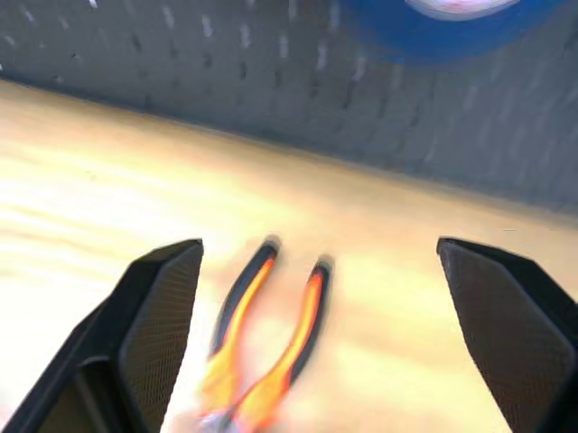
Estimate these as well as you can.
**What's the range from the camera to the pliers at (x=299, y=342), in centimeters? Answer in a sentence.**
The pliers at (x=299, y=342) is at a depth of 18.9 centimeters.

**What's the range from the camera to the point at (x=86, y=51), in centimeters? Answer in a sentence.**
The point at (x=86, y=51) is at a depth of 25.1 centimeters.

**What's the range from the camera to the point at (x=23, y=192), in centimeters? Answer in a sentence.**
The point at (x=23, y=192) is at a depth of 21.7 centimeters.

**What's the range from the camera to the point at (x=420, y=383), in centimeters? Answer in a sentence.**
The point at (x=420, y=383) is at a depth of 18.9 centimeters.

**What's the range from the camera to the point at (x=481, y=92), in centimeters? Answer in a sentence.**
The point at (x=481, y=92) is at a depth of 23.4 centimeters.

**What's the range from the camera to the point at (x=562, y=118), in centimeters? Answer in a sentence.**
The point at (x=562, y=118) is at a depth of 24.3 centimeters.

